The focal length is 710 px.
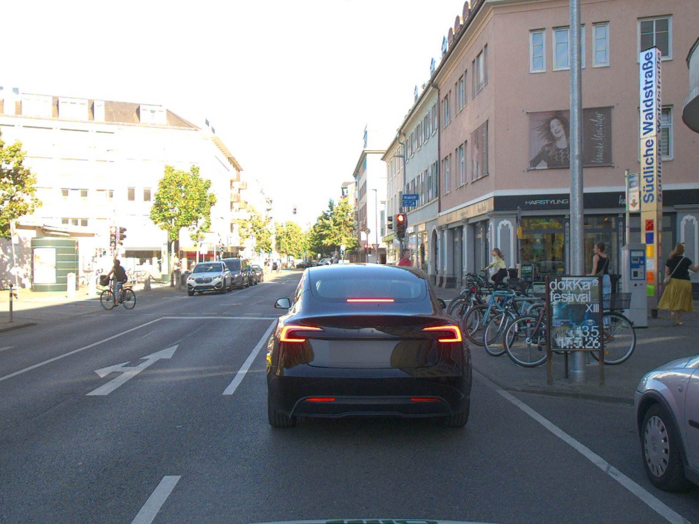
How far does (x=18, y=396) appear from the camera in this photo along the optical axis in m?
8.17

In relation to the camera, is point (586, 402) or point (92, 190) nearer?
point (586, 402)

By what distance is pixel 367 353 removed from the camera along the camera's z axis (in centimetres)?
571

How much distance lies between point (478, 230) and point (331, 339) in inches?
1080

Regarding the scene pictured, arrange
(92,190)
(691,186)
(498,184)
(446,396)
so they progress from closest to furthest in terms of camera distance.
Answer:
(446,396) → (691,186) → (498,184) → (92,190)

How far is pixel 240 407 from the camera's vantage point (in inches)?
296

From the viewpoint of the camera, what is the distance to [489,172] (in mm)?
28355

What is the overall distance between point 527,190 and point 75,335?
17.8 m

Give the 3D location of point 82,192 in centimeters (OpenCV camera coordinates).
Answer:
(-3002, -743, 7905)

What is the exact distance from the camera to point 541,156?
88.3 ft

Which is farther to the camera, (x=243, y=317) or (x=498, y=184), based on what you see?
(x=498, y=184)

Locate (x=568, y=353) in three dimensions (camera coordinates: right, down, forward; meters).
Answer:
(2.76, 1.11, 8.93)

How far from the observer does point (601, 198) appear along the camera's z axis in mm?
26168

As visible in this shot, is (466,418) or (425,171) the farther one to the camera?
(425,171)

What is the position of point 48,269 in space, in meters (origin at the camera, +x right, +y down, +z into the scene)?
(-15.38, 0.34, 35.97)

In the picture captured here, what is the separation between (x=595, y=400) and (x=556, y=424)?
1.30 meters

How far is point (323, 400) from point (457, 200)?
98.6ft

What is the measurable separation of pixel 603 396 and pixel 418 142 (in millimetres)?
41251

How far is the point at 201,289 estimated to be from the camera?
112ft

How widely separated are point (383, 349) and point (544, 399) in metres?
2.79

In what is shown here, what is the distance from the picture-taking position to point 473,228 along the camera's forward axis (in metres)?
32.5

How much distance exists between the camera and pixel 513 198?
27161 mm

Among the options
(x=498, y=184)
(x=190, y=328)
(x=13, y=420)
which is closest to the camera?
(x=13, y=420)
